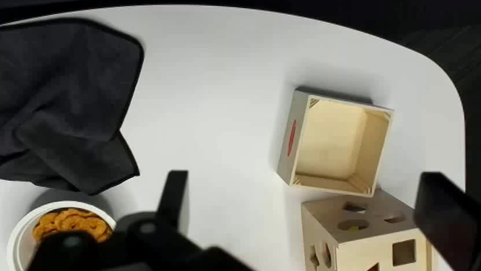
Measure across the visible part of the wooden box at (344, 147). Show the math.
Physical size ~ 14.3 cm
Edge pixels: (284, 135), (381, 155)
Size in pixels = sqrt((381 - 284)**2 + (155 - 135)**2) = 99 px
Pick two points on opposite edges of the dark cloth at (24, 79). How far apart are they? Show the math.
Physical size ~ 20.9 cm
Edge pixels: (21, 180), (27, 23)
Size in pixels = sqrt((27 - 21)**2 + (180 - 23)**2) = 157 px
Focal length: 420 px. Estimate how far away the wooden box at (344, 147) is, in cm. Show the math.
Distance from the camera = focal length * physical size / size in pixels = 420 * 14.3 / 99 = 60.7 cm
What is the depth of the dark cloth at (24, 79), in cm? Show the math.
Distance from the camera = focal length * physical size / size in pixels = 420 * 20.9 / 157 = 55.9 cm
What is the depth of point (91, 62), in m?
0.57
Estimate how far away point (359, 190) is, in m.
0.63
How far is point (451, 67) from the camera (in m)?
1.48
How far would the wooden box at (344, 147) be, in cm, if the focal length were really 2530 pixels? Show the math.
Distance from the camera = focal length * physical size / size in pixels = 2530 * 14.3 / 99 = 365.4 cm
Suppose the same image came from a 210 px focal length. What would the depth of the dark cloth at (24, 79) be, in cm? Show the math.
Distance from the camera = focal length * physical size / size in pixels = 210 * 20.9 / 157 = 28.0 cm
